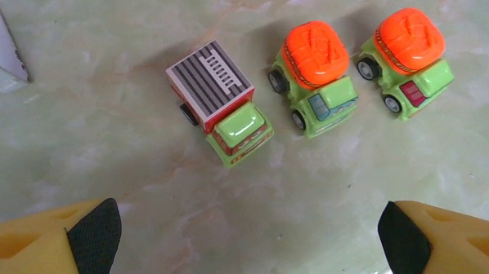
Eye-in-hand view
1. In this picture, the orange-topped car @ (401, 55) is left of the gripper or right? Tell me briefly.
Easy: right.
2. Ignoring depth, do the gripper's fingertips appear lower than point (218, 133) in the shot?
Yes.
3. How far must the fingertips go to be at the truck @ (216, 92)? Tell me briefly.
Around 51 millimeters to the truck @ (216, 92).
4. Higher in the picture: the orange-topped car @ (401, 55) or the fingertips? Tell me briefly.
In the picture, the orange-topped car @ (401, 55) appears higher than the fingertips.
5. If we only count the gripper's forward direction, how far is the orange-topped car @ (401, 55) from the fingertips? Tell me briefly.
73 millimeters along the approach axis.
